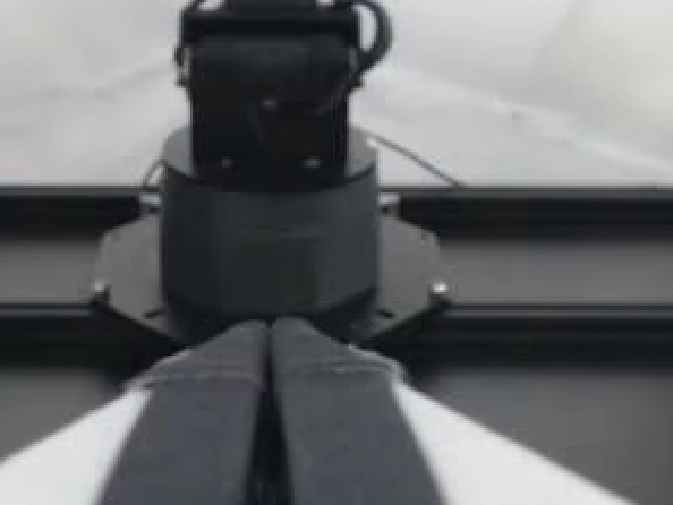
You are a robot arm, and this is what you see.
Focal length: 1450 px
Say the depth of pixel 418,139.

943 mm

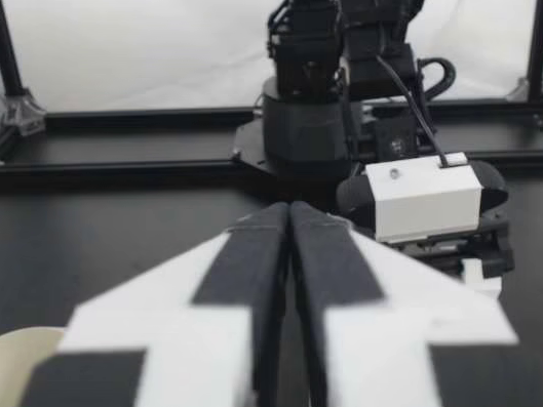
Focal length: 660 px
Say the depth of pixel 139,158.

773 mm

